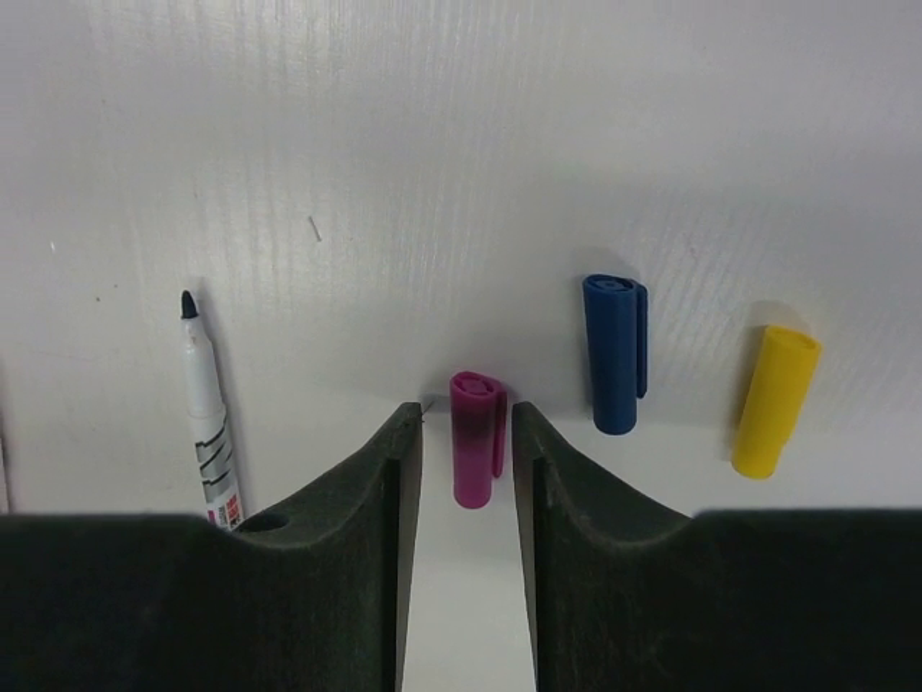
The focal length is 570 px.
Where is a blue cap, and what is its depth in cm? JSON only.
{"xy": [612, 299], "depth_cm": 12.3}
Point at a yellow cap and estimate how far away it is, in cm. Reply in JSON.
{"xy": [788, 356], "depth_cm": 12.8}
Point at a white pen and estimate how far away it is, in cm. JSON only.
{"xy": [203, 388], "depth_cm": 15.0}
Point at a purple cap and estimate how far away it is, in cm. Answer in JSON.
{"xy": [479, 395], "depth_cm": 14.2}
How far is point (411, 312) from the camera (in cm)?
13.8
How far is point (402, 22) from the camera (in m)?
0.11
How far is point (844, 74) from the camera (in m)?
0.10
